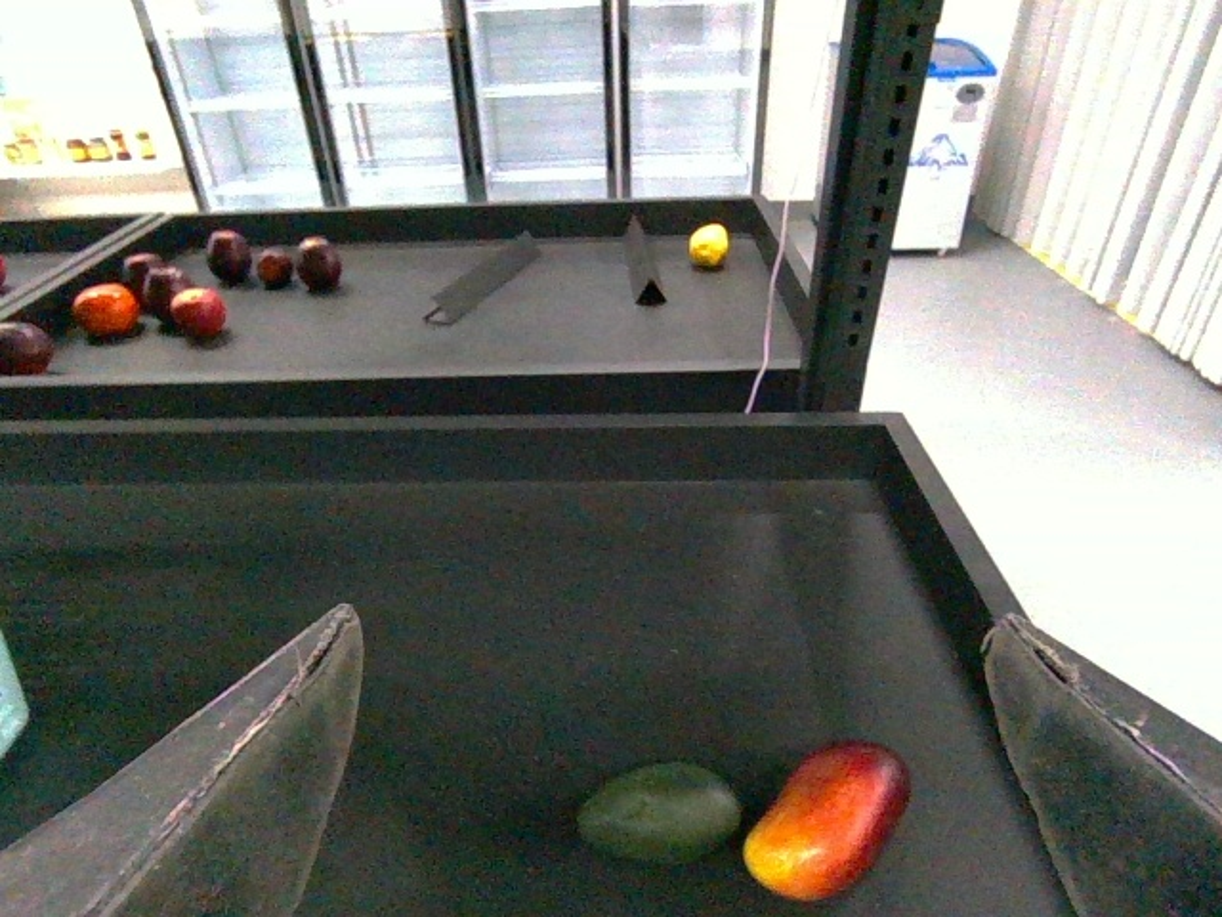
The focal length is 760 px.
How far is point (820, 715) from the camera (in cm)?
56.9
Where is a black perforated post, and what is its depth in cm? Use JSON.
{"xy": [888, 33], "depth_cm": 62.2}
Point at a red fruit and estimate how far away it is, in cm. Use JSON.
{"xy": [837, 810], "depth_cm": 45.2}
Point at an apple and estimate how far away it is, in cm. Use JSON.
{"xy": [226, 247], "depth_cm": 136.2}
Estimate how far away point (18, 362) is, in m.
1.016
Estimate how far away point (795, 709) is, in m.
0.575
